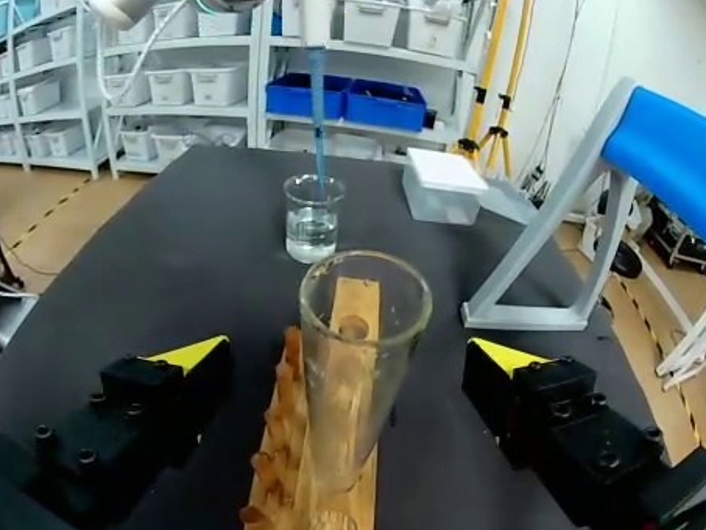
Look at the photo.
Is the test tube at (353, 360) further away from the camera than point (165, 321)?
no
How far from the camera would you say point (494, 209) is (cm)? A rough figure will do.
46 centimetres
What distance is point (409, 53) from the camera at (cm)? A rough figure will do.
136 centimetres
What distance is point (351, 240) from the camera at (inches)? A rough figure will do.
16 inches
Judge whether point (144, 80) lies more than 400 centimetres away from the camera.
no
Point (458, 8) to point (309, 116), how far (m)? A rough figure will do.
0.94 metres
